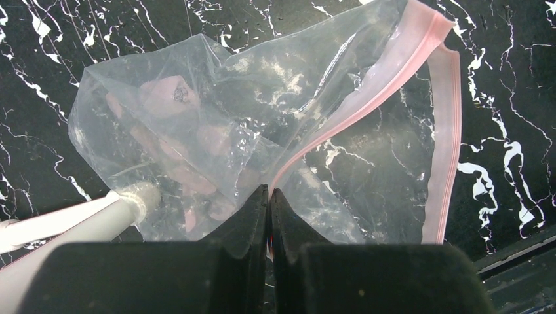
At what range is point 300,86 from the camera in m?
0.279

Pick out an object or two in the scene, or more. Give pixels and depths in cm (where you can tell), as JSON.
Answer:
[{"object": "bag", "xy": [177, 131], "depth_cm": 29.2}, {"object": "pink zipper", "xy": [376, 104]}]

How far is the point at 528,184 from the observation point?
29.5 cm

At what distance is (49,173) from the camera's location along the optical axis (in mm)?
307

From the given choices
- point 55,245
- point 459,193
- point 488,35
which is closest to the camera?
point 55,245

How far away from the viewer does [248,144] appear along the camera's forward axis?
0.291 m

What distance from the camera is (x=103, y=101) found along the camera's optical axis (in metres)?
0.289

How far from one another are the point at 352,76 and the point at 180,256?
0.916ft

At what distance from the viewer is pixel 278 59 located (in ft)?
0.902

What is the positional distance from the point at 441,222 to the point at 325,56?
21.7cm

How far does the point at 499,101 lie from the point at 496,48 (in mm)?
52

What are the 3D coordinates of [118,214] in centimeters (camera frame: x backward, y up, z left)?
(-23.3, -4.5, 12.8)

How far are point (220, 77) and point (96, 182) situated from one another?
0.180 m

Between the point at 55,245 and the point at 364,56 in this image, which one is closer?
the point at 55,245

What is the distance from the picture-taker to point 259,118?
0.287 m

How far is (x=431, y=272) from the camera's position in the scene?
1.22 inches

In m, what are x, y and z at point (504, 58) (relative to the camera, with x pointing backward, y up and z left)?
(-0.269, 0.097, -0.222)
